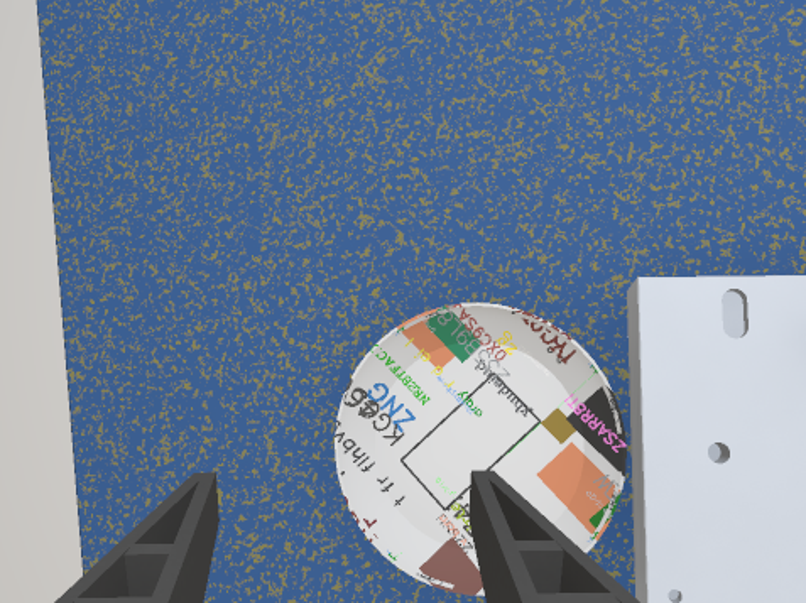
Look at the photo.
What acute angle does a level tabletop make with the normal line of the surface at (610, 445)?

48°.

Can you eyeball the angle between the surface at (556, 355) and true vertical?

51°.

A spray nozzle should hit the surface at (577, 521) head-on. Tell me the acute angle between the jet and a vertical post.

38°.

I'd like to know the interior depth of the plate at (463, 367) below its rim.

1.3 centimetres.

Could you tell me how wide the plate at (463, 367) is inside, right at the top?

12.7 centimetres.

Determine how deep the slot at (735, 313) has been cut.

0.6 centimetres.

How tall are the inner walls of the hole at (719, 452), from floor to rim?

1.6 centimetres.

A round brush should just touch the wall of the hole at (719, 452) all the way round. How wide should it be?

0.8 centimetres.

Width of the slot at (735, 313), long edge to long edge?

1.0 centimetres.

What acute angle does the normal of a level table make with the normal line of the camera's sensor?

12°.

